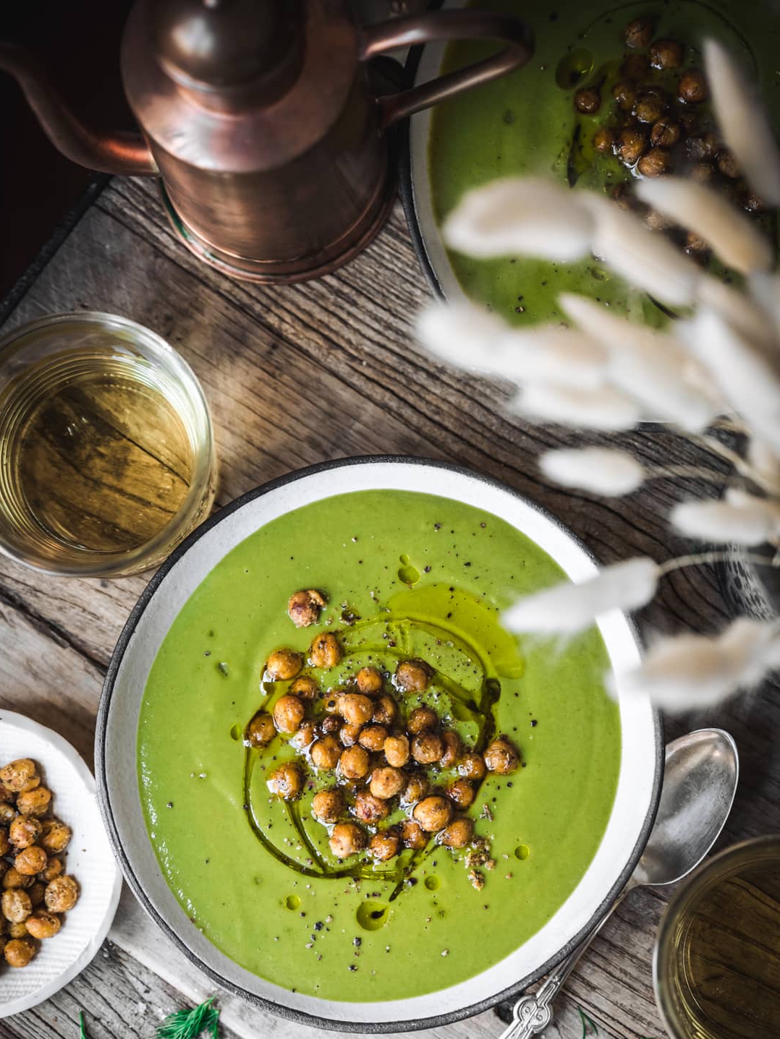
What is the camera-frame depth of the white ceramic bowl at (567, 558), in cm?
64.8
